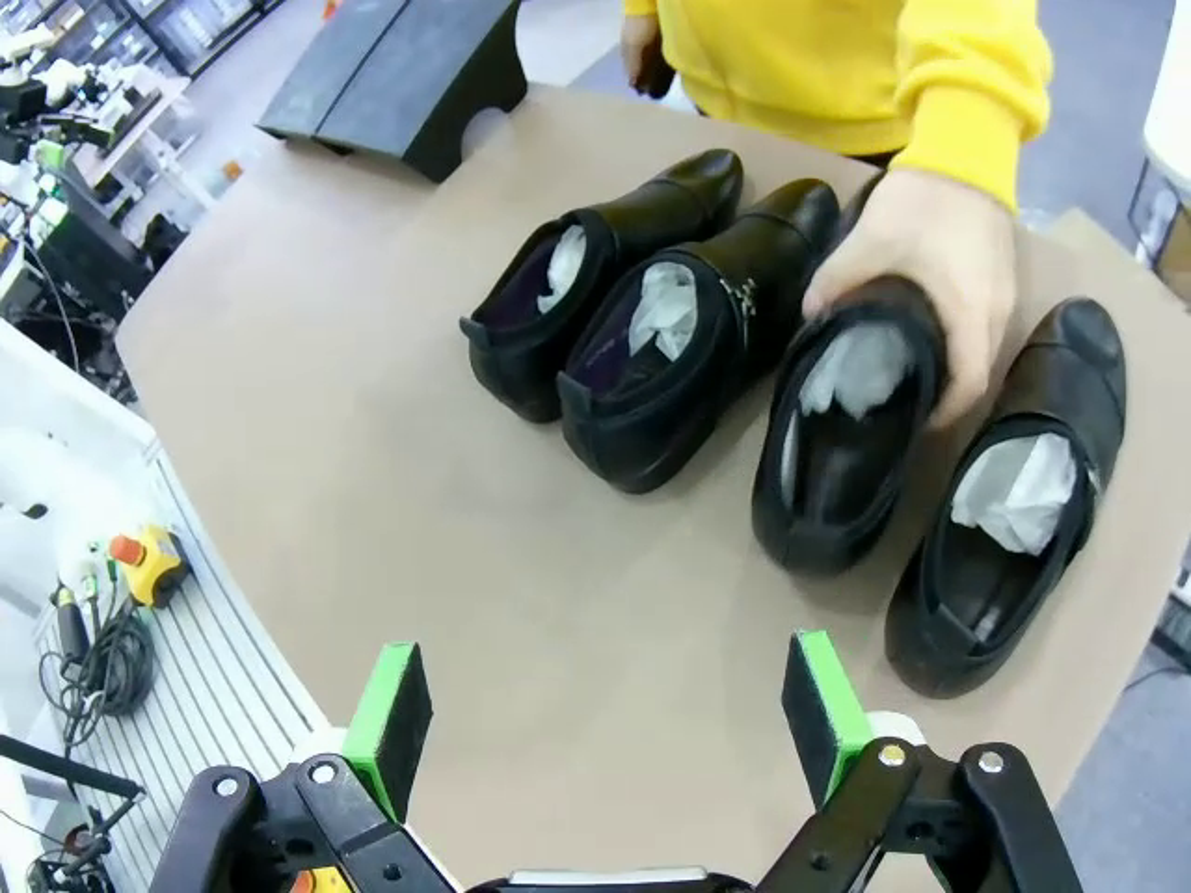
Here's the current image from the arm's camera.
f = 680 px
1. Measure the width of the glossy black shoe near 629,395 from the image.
10.3 centimeters.
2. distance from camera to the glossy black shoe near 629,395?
36.6 centimeters.
